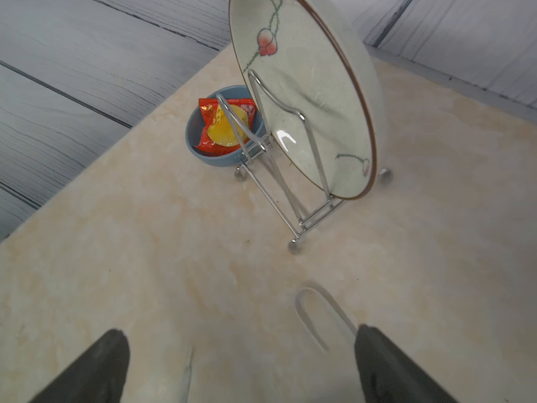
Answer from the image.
To aim the arm at the plate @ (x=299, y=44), jog it 0.037 m to the right and 0.086 m up.
The arm's lateral step to align the jaws with the blue bowl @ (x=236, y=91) is 0.012 m to the left.
Laterally, the snack bag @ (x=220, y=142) lies away from the gripper tips by 0.031 m to the left.
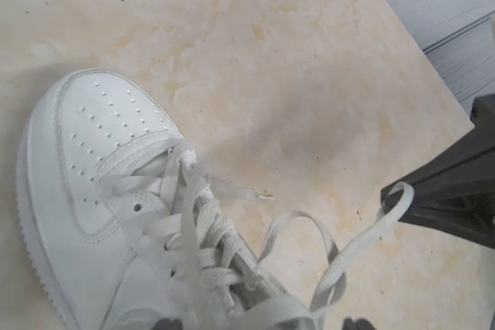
The arm's lateral step to align the jaws with the sneaker is 0.056 m to the left.
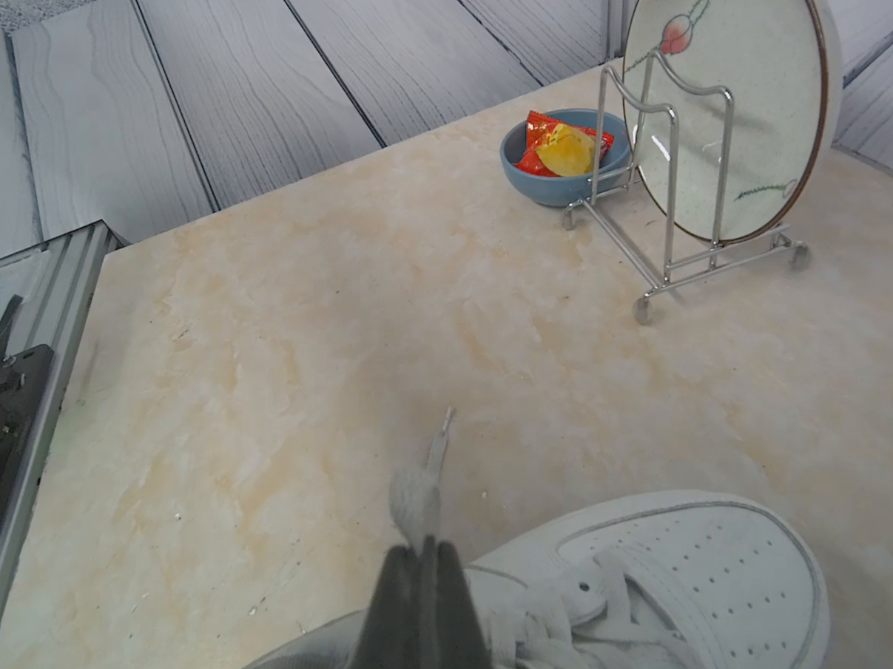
The arm's lateral step to align the jaws with the shoe @ (x=664, y=588) is 0.092 m to the right.
